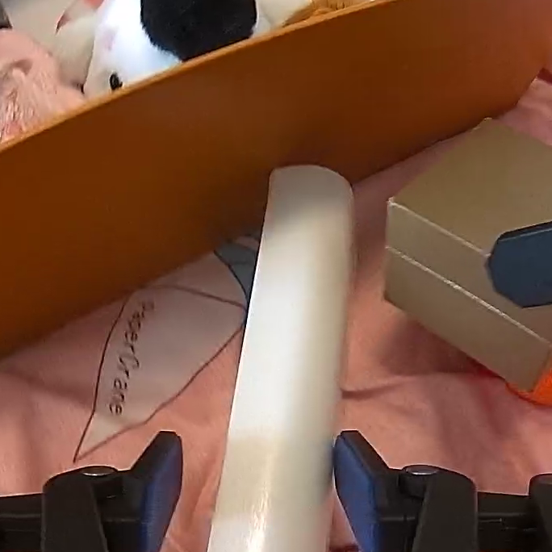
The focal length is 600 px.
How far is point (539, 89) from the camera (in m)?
0.276
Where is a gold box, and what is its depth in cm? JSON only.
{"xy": [469, 247], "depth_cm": 14.4}
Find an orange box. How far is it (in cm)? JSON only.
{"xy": [99, 182], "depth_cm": 15.9}
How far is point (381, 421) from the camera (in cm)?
20.9
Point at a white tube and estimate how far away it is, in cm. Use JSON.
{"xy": [300, 279], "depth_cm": 16.8}
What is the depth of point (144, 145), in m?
0.156
